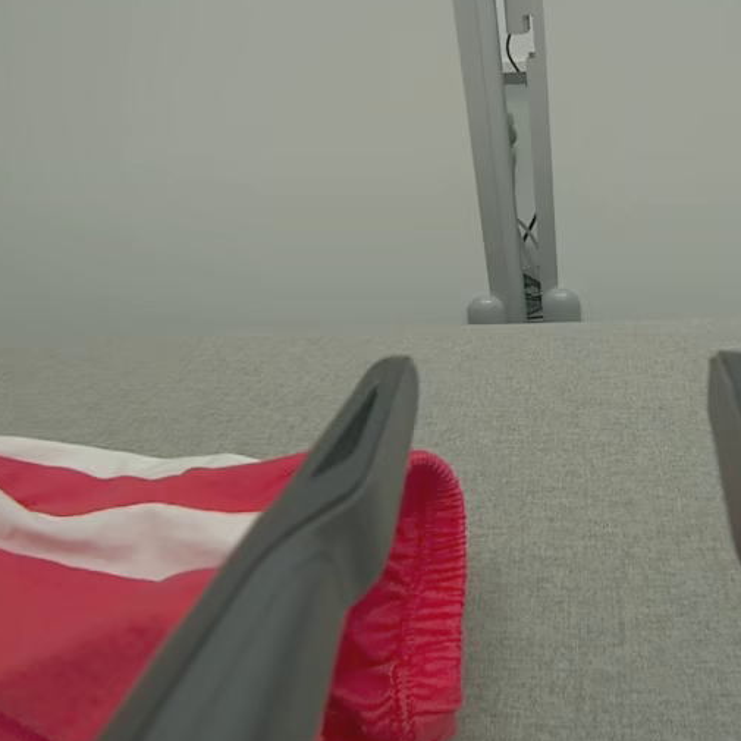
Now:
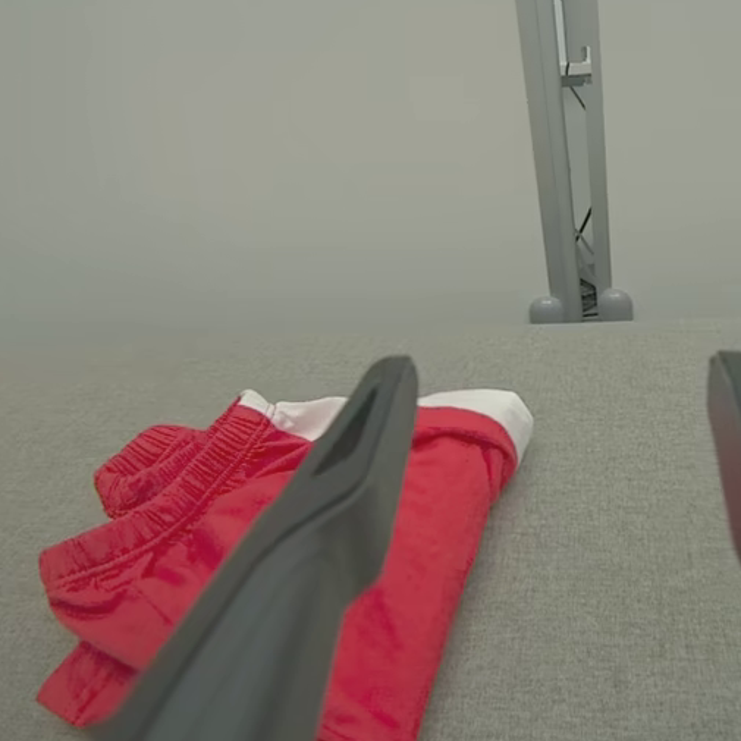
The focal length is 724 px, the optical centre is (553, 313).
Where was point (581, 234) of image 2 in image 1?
[530, 232]
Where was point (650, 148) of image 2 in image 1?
[600, 135]
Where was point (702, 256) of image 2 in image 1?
[656, 254]
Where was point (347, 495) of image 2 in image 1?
on the gripper
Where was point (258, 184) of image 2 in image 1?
[162, 167]
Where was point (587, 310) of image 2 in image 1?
[532, 310]
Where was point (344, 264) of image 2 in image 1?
[260, 259]
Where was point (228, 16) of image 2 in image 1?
out of view
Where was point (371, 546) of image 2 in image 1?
on the gripper
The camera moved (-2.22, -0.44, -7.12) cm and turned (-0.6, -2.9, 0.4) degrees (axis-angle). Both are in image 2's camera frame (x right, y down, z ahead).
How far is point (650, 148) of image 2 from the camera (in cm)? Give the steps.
In image 1: (600, 135)
Lens distortion: small
Corrected for the turn = (600, 135) rotated by (0.6, 2.9, -0.4) degrees = (636, 126)
Parallax in y = 126 − 148 = -22 px
Pixels from centre = 126 − 313 = -187 px
Depth = (focal length × move down − pixels from centre × move ahead) ÷ parallax = (724 × (-0.44) − (-187) × (-7.12)) ÷ (-22) = (-318.56 − 1331.44) ÷ (-22) = -1650 ÷ (-22) = 75.0 cm
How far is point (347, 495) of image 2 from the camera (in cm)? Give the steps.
In image 1: it moves with the camera, so can't triangulate
Estimated depth ≈ 7.8 cm
